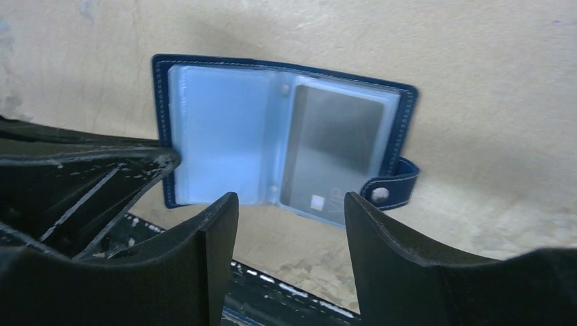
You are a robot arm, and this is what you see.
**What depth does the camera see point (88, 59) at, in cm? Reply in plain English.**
In camera coordinates, point (88, 59) has a depth of 24.0 cm.

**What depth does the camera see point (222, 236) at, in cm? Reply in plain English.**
In camera coordinates, point (222, 236) has a depth of 11.4 cm.

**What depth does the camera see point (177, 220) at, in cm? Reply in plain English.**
In camera coordinates, point (177, 220) has a depth of 27.5 cm.

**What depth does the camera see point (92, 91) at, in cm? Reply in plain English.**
In camera coordinates, point (92, 91) has a depth of 25.1 cm.

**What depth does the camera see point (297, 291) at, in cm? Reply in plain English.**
In camera coordinates, point (297, 291) has a depth of 25.4 cm.

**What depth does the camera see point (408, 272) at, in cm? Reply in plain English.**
In camera coordinates, point (408, 272) has a depth of 6.6 cm.

